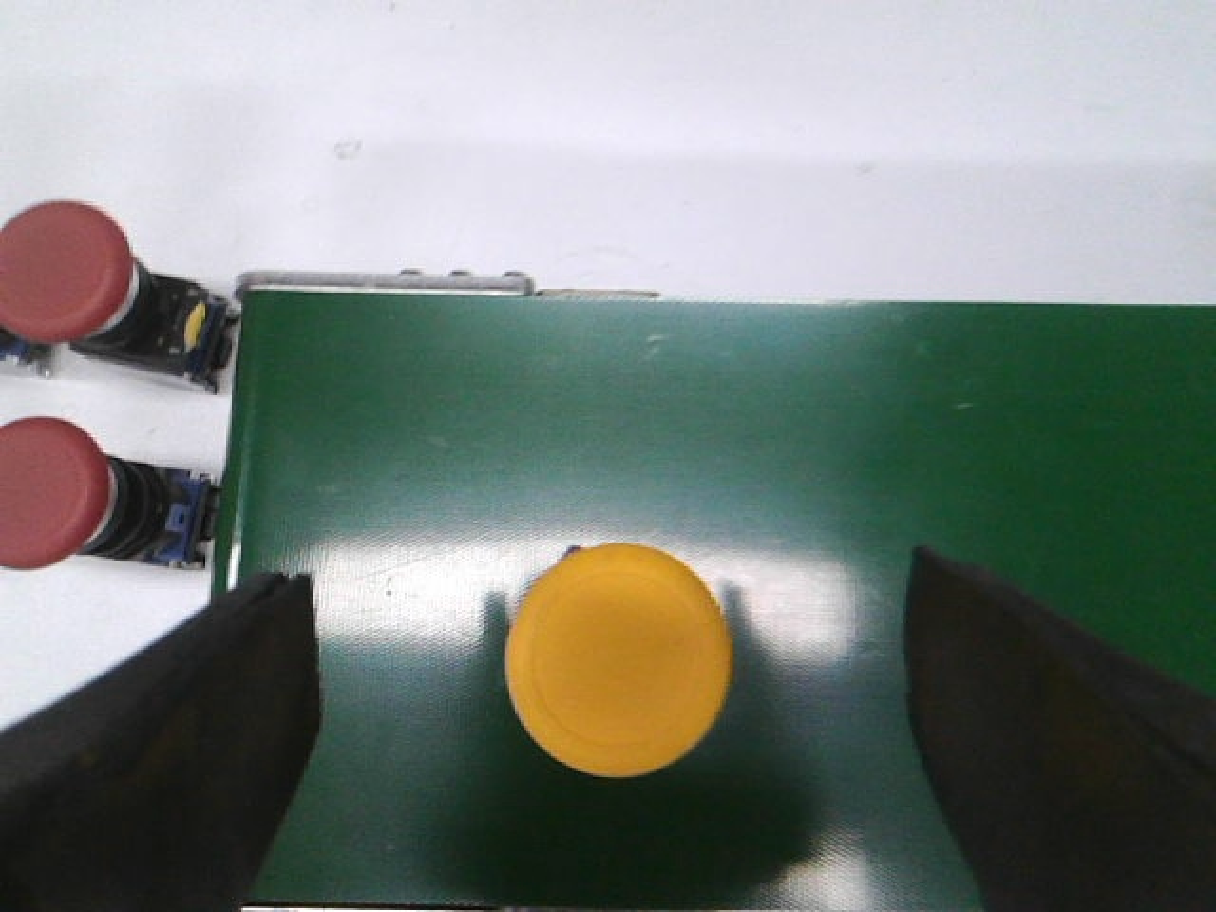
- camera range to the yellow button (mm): 148
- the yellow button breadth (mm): 37
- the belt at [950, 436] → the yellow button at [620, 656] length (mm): 127
